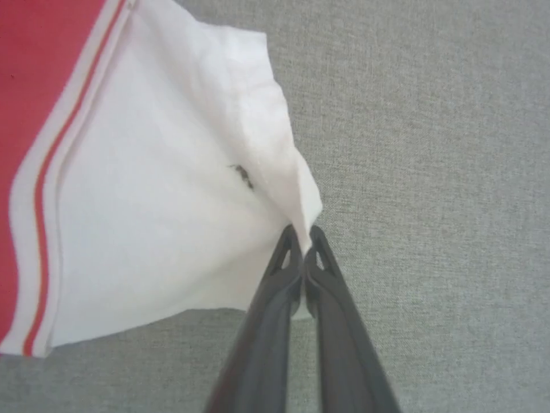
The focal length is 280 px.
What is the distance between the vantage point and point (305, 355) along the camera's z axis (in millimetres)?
127

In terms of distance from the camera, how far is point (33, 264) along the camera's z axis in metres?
0.113

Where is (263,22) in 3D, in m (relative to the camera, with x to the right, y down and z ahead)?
(-0.006, -0.089, 0.135)

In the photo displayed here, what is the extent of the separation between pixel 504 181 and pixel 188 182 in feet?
0.547

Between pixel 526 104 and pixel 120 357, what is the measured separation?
0.248 m

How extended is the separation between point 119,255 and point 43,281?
30mm

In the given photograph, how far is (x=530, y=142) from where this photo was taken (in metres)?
0.152

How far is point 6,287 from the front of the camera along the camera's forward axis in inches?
4.40

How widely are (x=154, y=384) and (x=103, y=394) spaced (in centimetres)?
2.0

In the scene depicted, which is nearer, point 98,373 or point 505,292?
point 98,373

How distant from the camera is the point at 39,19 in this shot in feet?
0.387

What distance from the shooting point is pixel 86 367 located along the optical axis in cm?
11.4

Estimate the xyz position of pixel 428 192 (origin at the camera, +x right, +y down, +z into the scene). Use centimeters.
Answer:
(7.9, -0.7, 13.9)

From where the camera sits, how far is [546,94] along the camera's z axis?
0.518ft

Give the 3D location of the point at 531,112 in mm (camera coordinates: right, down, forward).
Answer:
(153, -56, 155)

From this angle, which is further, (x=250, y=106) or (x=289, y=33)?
(x=289, y=33)

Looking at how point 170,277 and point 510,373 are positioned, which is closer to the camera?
point 170,277

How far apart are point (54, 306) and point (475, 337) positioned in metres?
0.196

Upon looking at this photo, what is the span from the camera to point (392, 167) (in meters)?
0.137

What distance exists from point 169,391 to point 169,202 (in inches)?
3.12

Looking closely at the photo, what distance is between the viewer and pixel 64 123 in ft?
0.387
